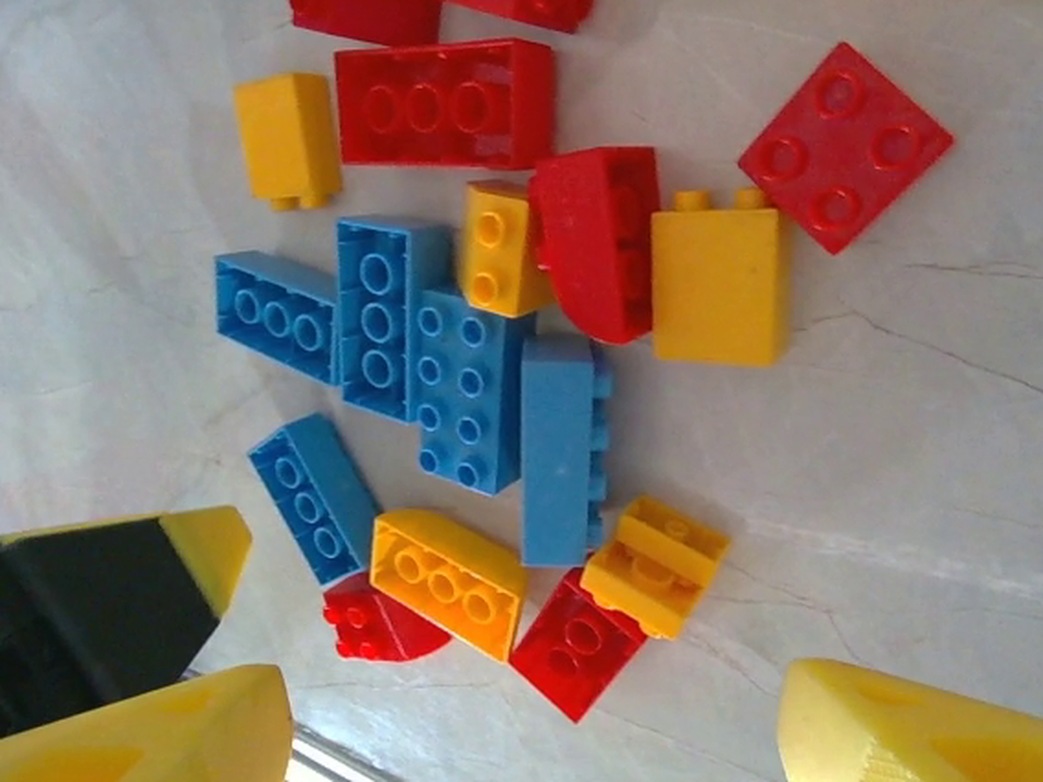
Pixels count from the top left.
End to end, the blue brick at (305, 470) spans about 6.2 centimeters.
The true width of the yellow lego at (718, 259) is 3.3 centimeters.
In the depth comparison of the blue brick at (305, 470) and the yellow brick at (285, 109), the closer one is the yellow brick.
